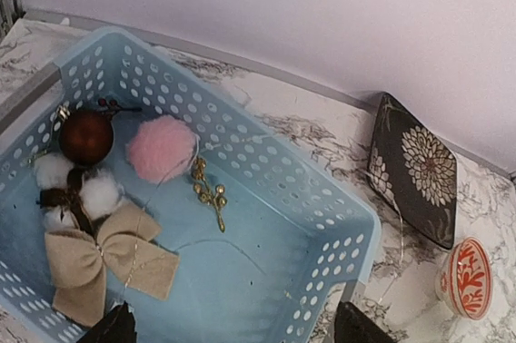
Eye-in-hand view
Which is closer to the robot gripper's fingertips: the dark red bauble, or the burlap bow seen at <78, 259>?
the burlap bow
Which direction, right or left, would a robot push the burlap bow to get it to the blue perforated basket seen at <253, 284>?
right
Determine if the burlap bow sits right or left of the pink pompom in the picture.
left
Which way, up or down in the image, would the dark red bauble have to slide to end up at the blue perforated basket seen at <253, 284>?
down
